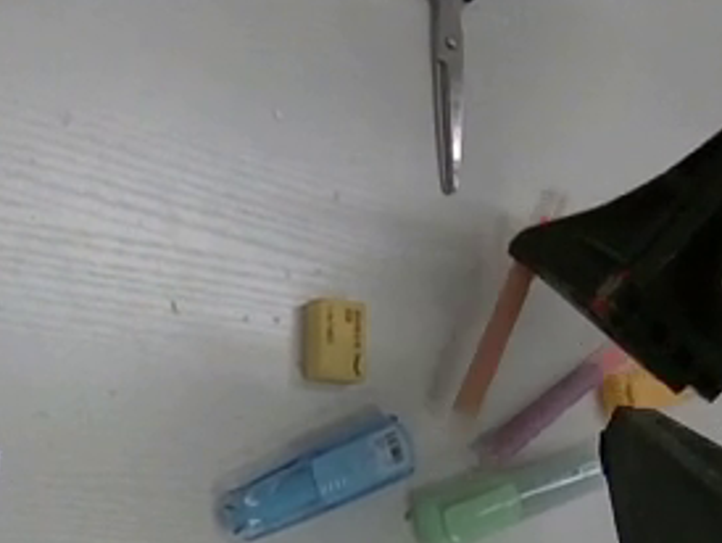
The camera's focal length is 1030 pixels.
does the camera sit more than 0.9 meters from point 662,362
No.
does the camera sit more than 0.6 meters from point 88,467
No.
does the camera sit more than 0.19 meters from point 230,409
Yes.
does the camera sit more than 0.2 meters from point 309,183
Yes.
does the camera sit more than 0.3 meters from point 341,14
Yes.
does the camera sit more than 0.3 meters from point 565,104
Yes.
